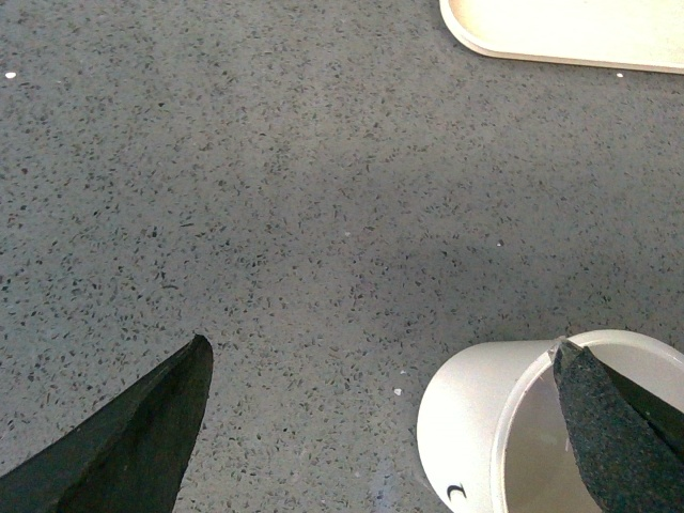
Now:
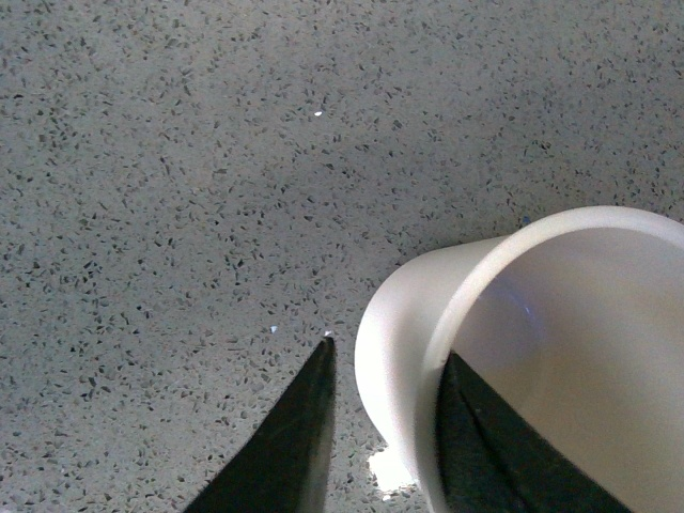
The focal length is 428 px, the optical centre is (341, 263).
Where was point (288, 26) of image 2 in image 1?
[447, 151]
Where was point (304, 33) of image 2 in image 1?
[456, 159]
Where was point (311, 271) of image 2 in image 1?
[406, 322]
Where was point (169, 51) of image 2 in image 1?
[365, 140]
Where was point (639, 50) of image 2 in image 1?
out of view
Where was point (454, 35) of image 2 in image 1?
[560, 197]
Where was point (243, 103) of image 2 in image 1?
[400, 189]
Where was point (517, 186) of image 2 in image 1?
[577, 320]
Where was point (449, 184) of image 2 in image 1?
[526, 298]
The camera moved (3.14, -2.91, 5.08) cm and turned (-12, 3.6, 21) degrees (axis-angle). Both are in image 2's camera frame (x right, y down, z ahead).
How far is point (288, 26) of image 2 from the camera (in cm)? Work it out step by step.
In image 1: (447, 151)
Lens distortion: small
With the camera's turn undone = (447, 151) rotated by (12, -3.6, -21) degrees = (360, 23)
Shift in x = 360 − 288 = 72 px
Pixels from centre = 360 − 341 = 19 px
Depth = (focal length × move right − pixels from centre × move ahead) / shift = (428 × 3.14 − 19 × 5.08) / 72 = (1343.92 − 96.52) / 72 = 1247.4 / 72 = 17.3 cm
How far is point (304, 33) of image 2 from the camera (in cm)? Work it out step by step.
In image 1: (456, 159)
Lens distortion: small
With the camera's turn undone = (456, 159) rotated by (12, -3.6, -21) degrees = (372, 28)
Shift in x = 372 − 304 = 68 px
Pixels from centre = 372 − 341 = 31 px
Depth = (focal length × move right − pixels from centre × move ahead) / shift = (428 × 3.14 − 31 × 5.08) / 68 = (1343.92 − 157.48) / 68 = 1186.44 / 68 = 17.4 cm
